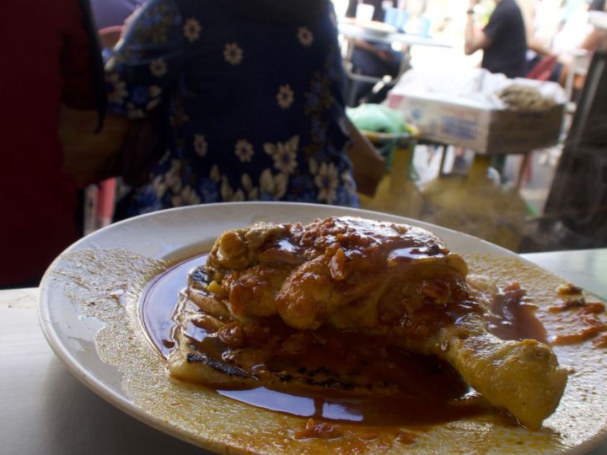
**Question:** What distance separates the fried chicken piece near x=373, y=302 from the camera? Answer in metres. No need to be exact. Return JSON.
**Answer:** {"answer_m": 0.27}

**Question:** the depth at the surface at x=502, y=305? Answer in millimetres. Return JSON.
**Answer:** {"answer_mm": 302}

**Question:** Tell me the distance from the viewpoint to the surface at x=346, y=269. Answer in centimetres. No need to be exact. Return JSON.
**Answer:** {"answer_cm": 27}

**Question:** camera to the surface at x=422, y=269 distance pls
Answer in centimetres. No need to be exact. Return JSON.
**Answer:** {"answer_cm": 27}

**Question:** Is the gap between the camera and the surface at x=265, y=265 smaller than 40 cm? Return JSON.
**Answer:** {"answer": true}

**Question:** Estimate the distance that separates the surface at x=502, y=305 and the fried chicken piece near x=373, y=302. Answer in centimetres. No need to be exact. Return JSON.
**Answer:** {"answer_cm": 7}

